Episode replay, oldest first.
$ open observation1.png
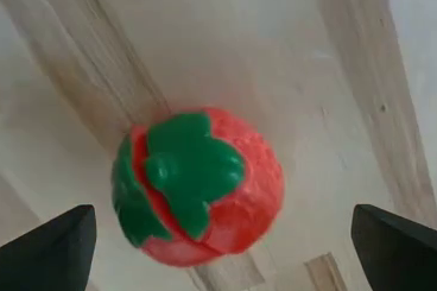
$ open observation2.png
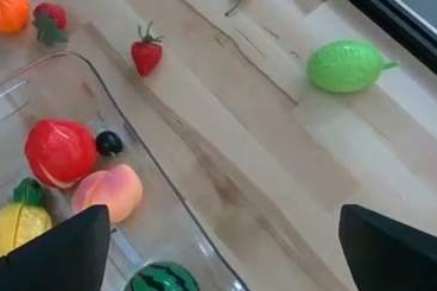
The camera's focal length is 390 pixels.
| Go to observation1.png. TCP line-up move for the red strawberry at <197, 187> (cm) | left 1.1; up 1.6 |
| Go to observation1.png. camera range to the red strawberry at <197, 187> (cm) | 9.2 |
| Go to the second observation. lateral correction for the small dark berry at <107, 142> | left |
